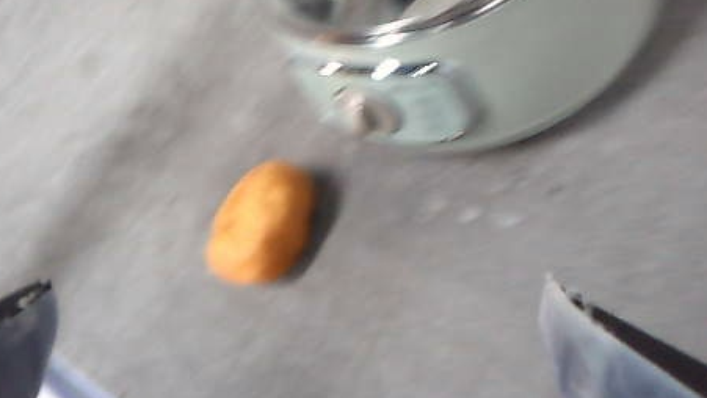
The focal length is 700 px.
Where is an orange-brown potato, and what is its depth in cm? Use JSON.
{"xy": [259, 237], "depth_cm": 45.4}
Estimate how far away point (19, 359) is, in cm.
11.3
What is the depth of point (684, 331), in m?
0.36
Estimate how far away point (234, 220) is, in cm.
46.4
